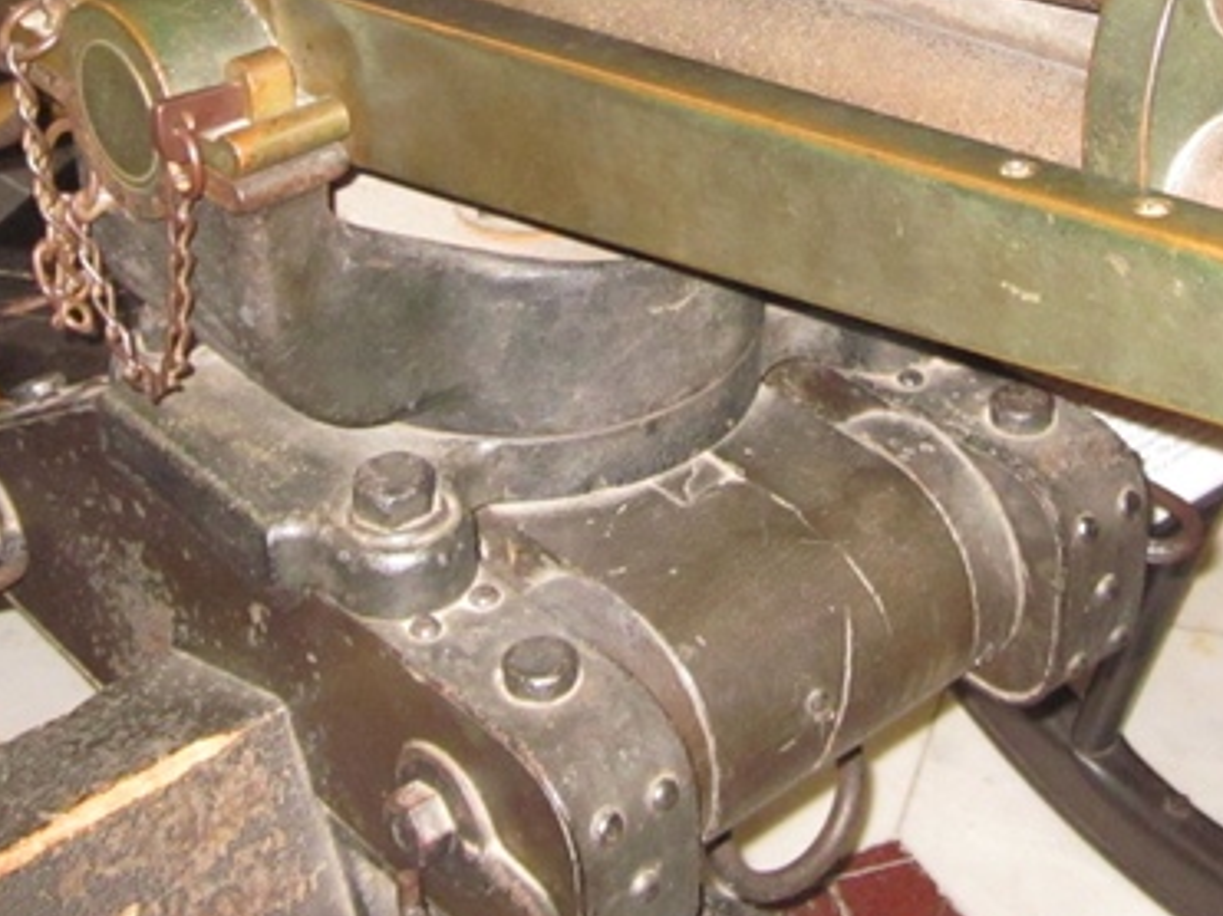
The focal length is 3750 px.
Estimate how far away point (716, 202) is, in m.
1.34
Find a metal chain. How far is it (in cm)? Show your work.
Location: (80, 215)
Endpoints: (11, 14), (163, 397)
Span in pixels = sqrt((163 - 11)^2 + (397 - 14)^2) = 412 px
Physical span ≈ 16.8 cm
Depth = focal length * physical span / span in pixels = 3750 * 16.8 / 412 = 152.9 cm
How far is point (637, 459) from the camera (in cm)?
157.8
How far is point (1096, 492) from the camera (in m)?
1.59
